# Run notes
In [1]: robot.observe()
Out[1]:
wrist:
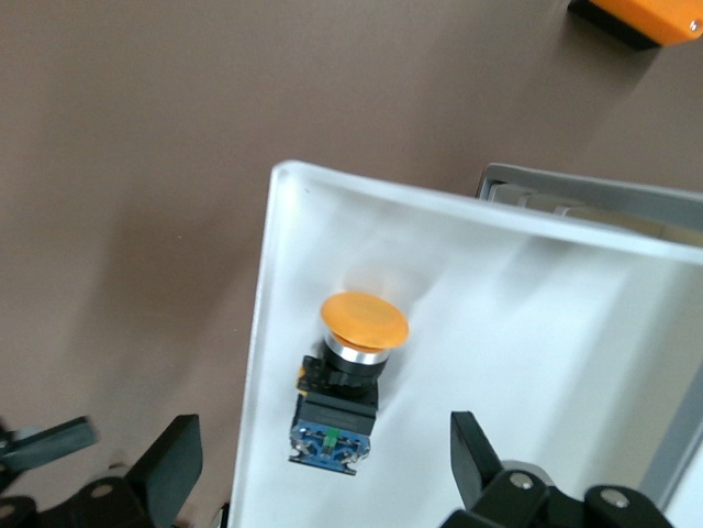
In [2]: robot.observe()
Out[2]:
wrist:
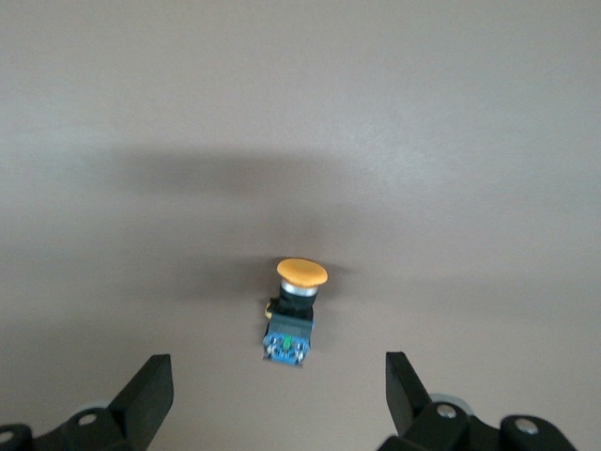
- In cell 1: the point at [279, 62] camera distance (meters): 0.359
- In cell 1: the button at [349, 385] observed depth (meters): 0.181
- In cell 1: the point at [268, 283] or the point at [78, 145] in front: point at [268, 283]
